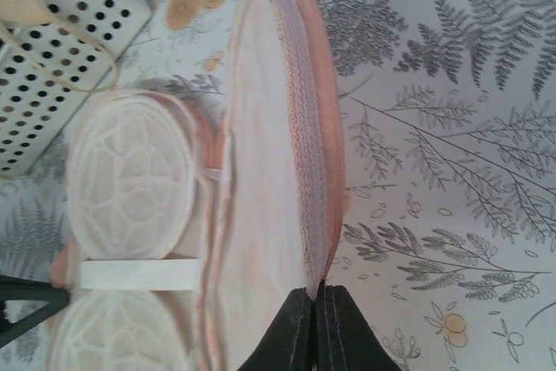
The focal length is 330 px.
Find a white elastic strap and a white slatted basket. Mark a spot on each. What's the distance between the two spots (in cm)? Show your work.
White elastic strap: at (170, 274), depth: about 26.1 cm
White slatted basket: at (32, 106), depth: about 33.4 cm
Difference across the image: about 23.1 cm
Depth difference = 33.4 - 26.1 = 7.3 cm
Total distance = sqrt(difference across the image^2 + depth difference^2) = sqrt(23.1^2 + 7.3^2) = 24.2 cm
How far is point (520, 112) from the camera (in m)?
0.180
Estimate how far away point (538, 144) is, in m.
0.175
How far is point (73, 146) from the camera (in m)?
0.312
